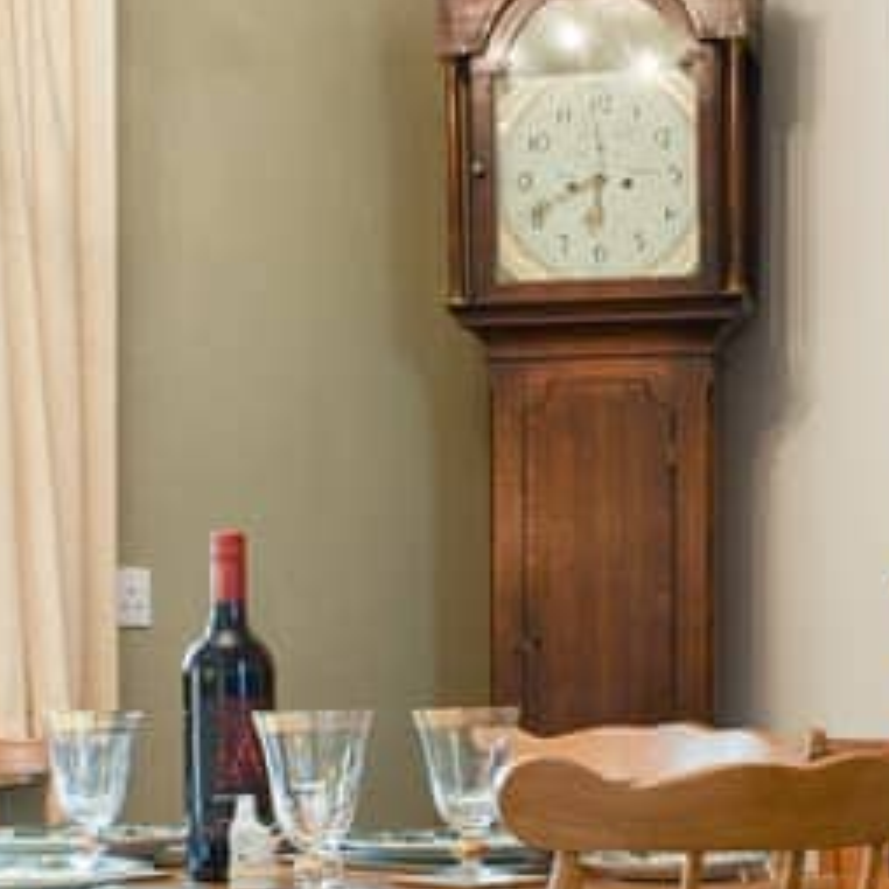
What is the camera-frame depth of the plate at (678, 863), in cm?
187.1
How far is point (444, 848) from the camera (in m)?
1.923
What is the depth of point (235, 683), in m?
1.830
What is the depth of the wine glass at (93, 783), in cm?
184.3
